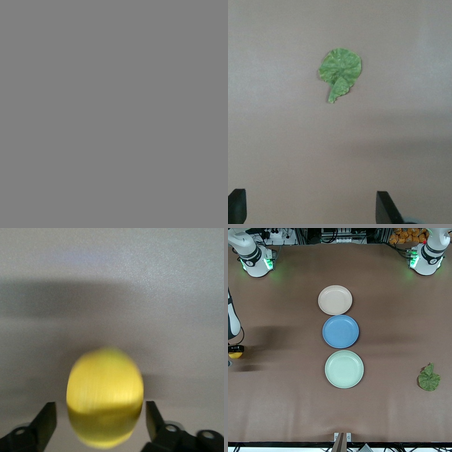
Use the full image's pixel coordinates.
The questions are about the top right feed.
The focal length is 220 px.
Prompt: Find the distance between the point at (409, 34) and the camera. Give it in cm. Answer in JSON.
Response: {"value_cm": 61.5}

Prompt: If you stretched a string from the point at (287, 200) straight to the point at (290, 29), how long would it be, in cm? Answer in JSON.
Response: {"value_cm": 48.0}

Prompt: The point at (351, 65) — depth, in cm? Answer in JSON.
Response: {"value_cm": 60.3}

